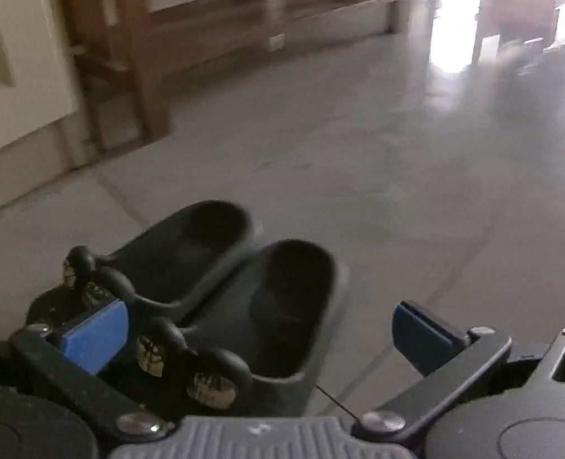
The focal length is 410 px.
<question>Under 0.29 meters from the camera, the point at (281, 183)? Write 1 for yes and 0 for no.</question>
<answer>0</answer>
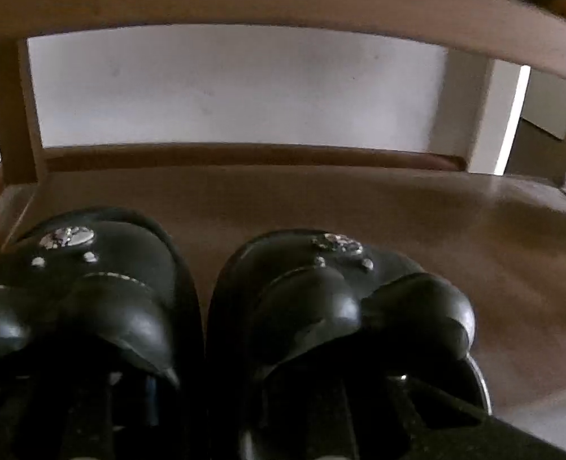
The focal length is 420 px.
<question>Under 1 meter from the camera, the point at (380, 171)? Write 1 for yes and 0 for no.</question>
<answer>1</answer>
